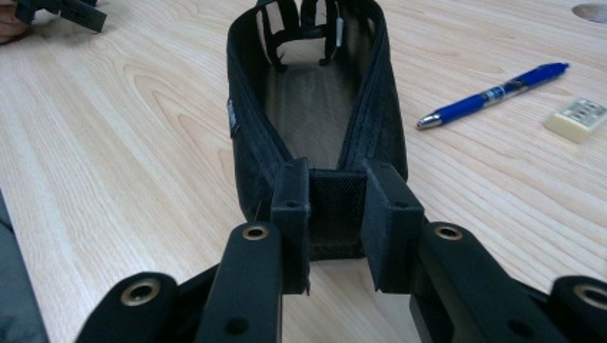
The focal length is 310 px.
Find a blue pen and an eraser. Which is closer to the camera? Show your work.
Blue pen: at (547, 72), depth ≈ 24.2 cm
Eraser: at (579, 117), depth ≈ 20.1 cm
Compare the depths: 20.1 < 24.2
Answer: eraser
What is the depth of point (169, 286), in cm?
6.0
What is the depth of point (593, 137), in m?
0.206
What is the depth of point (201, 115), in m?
0.249
